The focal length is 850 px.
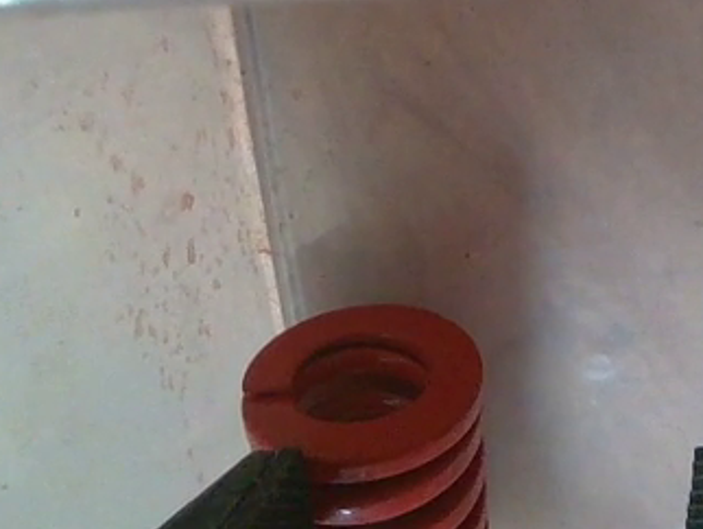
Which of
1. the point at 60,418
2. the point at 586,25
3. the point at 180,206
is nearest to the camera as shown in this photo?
the point at 586,25

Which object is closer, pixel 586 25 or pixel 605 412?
pixel 586 25

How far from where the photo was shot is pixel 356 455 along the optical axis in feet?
0.314

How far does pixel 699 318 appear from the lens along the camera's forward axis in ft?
0.386

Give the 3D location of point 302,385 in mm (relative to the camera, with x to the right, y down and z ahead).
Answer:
(-6, 15, 108)

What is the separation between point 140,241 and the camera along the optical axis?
12.5cm

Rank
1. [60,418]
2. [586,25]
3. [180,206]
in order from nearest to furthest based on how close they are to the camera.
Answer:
[586,25] → [180,206] → [60,418]

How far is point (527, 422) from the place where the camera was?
0.132m

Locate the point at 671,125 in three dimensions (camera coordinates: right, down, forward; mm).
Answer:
(41, -18, 104)

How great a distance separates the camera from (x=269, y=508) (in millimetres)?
85

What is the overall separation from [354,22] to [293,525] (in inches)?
2.30

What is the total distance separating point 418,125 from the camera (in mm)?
110

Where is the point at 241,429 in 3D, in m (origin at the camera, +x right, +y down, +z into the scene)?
(-0.017, 0.025, 0.140)

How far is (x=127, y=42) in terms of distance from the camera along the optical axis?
111mm

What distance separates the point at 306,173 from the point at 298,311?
0.072ft

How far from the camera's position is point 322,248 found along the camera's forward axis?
4.77 inches

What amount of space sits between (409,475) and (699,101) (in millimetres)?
58

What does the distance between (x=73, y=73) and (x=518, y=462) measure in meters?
0.086

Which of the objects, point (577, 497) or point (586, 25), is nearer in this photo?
point (586, 25)

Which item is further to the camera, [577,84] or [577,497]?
[577,497]

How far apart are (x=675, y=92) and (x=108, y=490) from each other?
0.361 feet

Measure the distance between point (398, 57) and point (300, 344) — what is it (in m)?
0.038

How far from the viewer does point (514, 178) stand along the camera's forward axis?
111 mm
